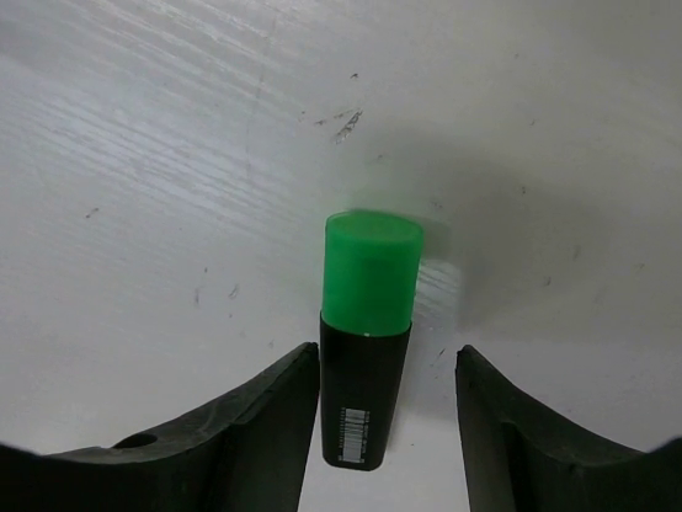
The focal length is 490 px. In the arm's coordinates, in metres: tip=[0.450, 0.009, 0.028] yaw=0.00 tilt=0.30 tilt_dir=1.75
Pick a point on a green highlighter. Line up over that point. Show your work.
Green highlighter: at (373, 249)
Where the gripper would land: (385, 353)
Offset right in the image ≈ -0.002 m
Offset up in the image ≈ 0.039 m
Image right, in the arm's axes = (cos(yaw), sin(yaw)) = (cos(0.00), sin(0.00)) = (1.000, 0.000)
Image up, in the arm's axes = (-sin(yaw), cos(yaw)) = (0.000, 1.000)
Move = offset right × image right + offset up × image up = -0.002 × (1.000, 0.000) + 0.039 × (0.000, 1.000) = (-0.002, 0.039) m
Target = tip + move = (0.450, 0.009) + (-0.002, 0.039) = (0.448, 0.048) m
Length of the move = √((-0.002)² + 0.039²) = 0.039 m
Lined up before moving (within 0.02 m)? 0.039 ≥ 0.02, so no
